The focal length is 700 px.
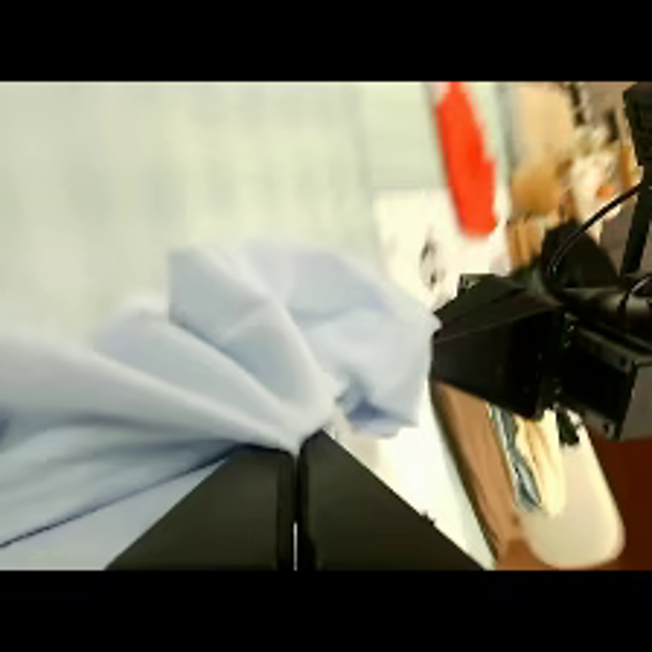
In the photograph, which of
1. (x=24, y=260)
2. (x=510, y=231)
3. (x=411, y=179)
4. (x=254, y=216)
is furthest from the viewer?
(x=510, y=231)

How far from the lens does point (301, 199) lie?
688mm

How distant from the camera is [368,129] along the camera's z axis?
84.3 centimetres

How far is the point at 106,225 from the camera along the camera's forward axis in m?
0.47

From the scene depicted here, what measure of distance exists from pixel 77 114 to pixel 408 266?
1.708 ft

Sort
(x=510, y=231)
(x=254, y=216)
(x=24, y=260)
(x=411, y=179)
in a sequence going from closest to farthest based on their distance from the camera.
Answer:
(x=24, y=260) → (x=254, y=216) → (x=411, y=179) → (x=510, y=231)

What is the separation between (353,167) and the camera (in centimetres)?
79.7

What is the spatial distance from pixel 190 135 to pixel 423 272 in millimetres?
455

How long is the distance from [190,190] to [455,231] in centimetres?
61.3

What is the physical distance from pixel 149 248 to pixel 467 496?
605 mm

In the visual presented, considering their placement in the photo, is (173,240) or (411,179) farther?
(411,179)

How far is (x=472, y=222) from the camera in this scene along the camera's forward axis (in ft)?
3.70

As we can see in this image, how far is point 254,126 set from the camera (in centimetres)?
62.7

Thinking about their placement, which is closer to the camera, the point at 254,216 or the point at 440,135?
the point at 254,216

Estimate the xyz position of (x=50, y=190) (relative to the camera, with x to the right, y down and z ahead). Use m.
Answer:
(-0.156, -0.091, 0.431)

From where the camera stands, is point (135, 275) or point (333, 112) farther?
point (333, 112)

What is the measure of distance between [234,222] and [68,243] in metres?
0.18

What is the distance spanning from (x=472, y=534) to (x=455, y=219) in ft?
1.53

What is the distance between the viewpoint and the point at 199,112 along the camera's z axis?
55.7 cm

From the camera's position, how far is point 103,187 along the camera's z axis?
46.7 centimetres

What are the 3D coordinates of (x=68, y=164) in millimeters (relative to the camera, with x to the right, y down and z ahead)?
(-149, -110, 443)

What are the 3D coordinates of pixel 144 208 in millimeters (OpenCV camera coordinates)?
(-114, -92, 500)

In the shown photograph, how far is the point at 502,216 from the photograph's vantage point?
4.338 ft
